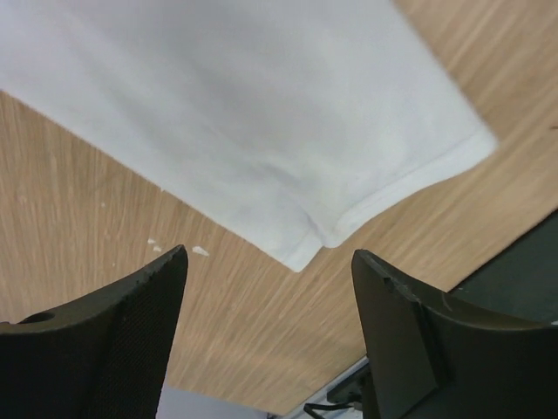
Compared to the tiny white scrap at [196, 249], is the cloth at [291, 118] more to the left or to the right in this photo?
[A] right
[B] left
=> [A] right
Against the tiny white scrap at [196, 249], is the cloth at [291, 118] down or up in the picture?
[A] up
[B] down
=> [A] up
